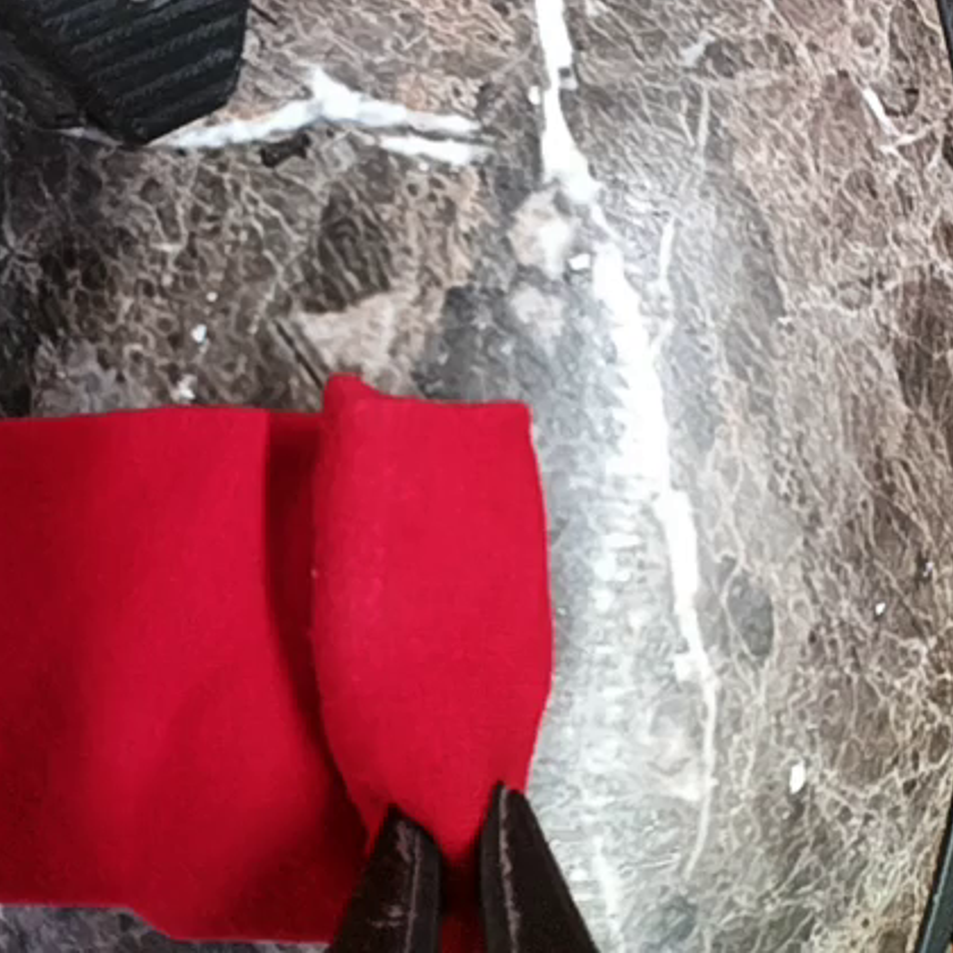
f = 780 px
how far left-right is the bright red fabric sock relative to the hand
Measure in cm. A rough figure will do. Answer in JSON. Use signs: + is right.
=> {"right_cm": -6}
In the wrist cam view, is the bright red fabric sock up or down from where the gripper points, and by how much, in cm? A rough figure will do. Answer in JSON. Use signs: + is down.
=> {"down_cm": -1}
